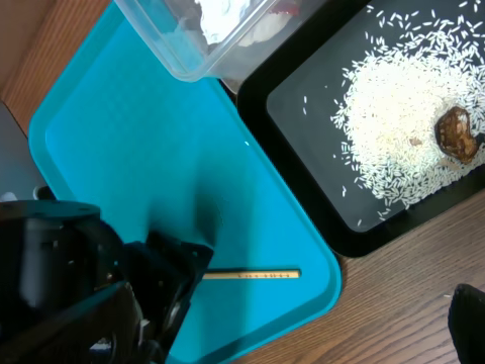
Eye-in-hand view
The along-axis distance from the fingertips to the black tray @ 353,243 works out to 18.6 centimeters.
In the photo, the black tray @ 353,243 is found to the right of the gripper.
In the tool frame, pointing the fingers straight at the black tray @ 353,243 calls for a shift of 5.7 centimeters right and 11.1 centimeters down.
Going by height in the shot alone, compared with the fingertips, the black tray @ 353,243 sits higher.
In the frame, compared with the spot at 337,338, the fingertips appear higher.
